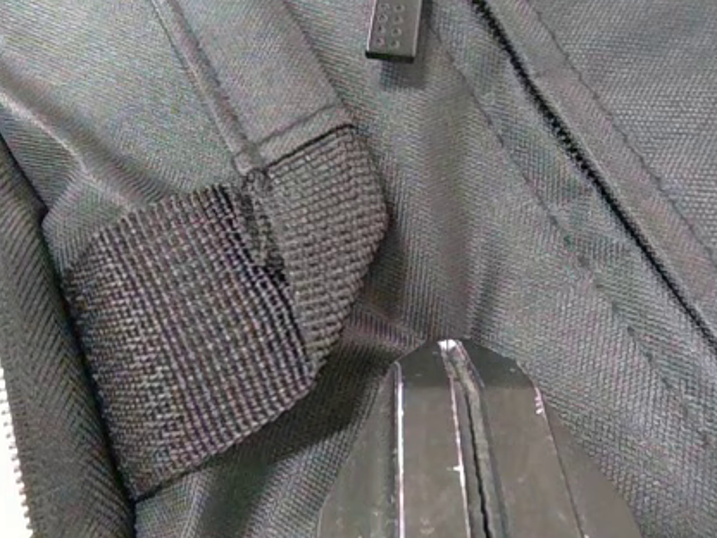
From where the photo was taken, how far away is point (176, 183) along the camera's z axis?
11.1 centimetres

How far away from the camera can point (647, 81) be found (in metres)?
0.10

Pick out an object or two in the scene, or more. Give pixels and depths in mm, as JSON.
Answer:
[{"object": "coarse webbing handle", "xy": [211, 316], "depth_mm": 94}]

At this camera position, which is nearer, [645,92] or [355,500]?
[355,500]

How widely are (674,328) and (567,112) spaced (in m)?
0.04

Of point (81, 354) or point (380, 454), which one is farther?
point (81, 354)

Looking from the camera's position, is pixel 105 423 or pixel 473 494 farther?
pixel 105 423

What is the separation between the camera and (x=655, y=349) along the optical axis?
0.09m

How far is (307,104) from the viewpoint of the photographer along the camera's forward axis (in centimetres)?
10.6

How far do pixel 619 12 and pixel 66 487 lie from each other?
0.11 metres

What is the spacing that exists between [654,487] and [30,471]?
8.4cm

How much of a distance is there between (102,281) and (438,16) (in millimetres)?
68

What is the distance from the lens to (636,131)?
100mm

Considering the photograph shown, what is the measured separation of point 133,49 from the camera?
0.397 ft

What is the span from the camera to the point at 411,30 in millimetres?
109

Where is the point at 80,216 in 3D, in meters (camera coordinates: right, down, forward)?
(-0.045, -0.008, 0.111)

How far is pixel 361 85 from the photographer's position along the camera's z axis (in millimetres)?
111

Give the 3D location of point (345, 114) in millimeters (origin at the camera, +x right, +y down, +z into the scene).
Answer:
(-2, -24, 106)
